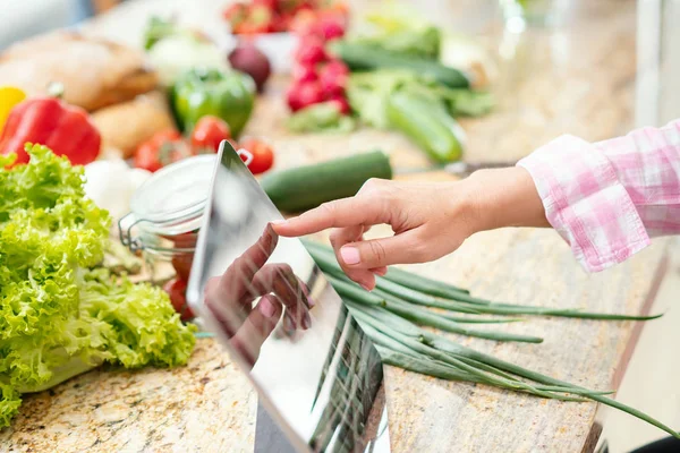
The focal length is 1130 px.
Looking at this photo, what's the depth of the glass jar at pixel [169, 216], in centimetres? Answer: 96.5 cm
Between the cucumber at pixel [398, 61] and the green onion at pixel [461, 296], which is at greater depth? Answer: the cucumber
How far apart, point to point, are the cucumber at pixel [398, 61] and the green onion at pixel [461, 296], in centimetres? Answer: 63.7 cm
